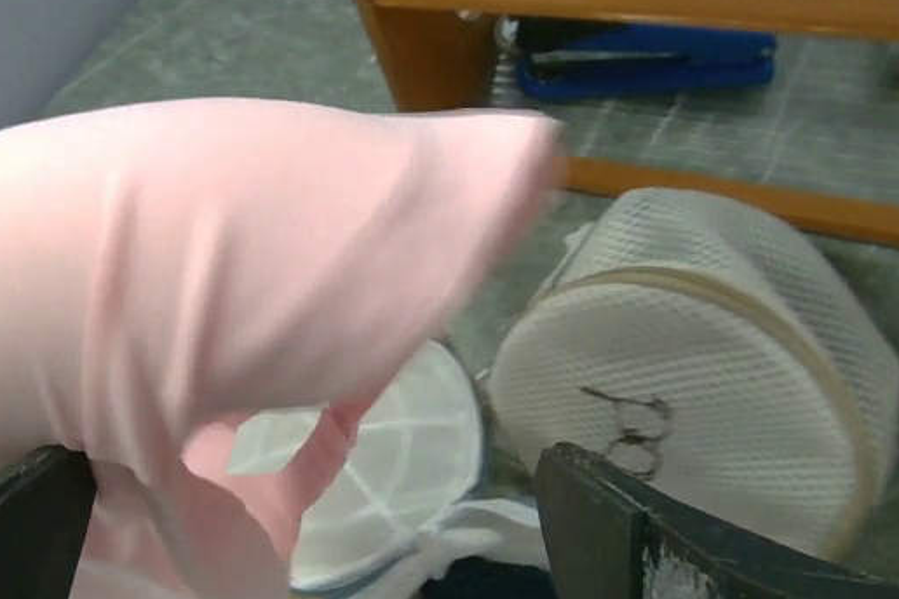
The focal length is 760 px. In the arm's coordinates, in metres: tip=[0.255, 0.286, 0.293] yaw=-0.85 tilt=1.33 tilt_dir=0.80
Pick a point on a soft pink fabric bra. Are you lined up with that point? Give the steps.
Soft pink fabric bra: at (141, 270)
Spot straight below the gripper: (313, 456)
Gap right in the picture: about -0.013 m
Gap up in the picture: about 0.020 m
Picture right, in the arm's axes = (cos(yaw), sin(yaw)) = (cos(-0.85), sin(-0.85)) = (0.660, -0.751)
Picture up, in the arm's axes = (-sin(yaw), cos(yaw)) = (0.751, 0.660)
Move = gap right * picture right + gap up * picture up = -0.013 * (0.660, -0.751) + 0.020 * (0.751, 0.660) = (0.006, 0.023) m
Goal = tip + move = (0.255, 0.286) + (0.006, 0.023) = (0.261, 0.309) m
Length of the move = sqrt(0.006^2 + 0.023^2) = 0.024 m
Lined up (within 0.02 m)? 0.024 >= 0.02, so no
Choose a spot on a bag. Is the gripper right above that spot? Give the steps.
Bag: at (696, 357)
Spot straight below the gripper: (313, 456)
Gap right in the picture: about 0.096 m
Gap up in the picture: about 0.079 m
Picture right, in the arm's axes = (cos(yaw), sin(yaw)) = (cos(-0.85), sin(-0.85)) = (0.660, -0.751)
Picture up, in the arm's axes = (-sin(yaw), cos(yaw)) = (0.751, 0.660)
Move = gap right * picture right + gap up * picture up = 0.096 * (0.660, -0.751) + 0.079 * (0.751, 0.660) = (0.123, -0.020) m
Goal = tip + move = (0.255, 0.286) + (0.123, -0.020) = (0.378, 0.266) m
Length of the move = sqrt(0.123^2 + (-0.020)^2) = 0.125 m
Lined up (within 0.02 m)? 0.125 >= 0.02, so no
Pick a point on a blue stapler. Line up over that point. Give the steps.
Blue stapler: at (588, 60)
Spot straight below the gripper: (313, 456)
Gap right in the picture: about 0.087 m
Gap up in the picture: about 0.334 m
Picture right, in the arm's axes = (cos(yaw), sin(yaw)) = (cos(-0.85), sin(-0.85)) = (0.660, -0.751)
Picture up, in the arm's axes = (-sin(yaw), cos(yaw)) = (0.751, 0.660)
Move = gap right * picture right + gap up * picture up = 0.087 * (0.660, -0.751) + 0.334 * (0.751, 0.660) = (0.308, 0.155) m
Goal = tip + move = (0.255, 0.286) + (0.308, 0.155) = (0.563, 0.441) m
Length of the move = sqrt(0.308^2 + 0.155^2) = 0.345 m
Lined up before moving (within 0.02 m)? 0.345 >= 0.02, so no
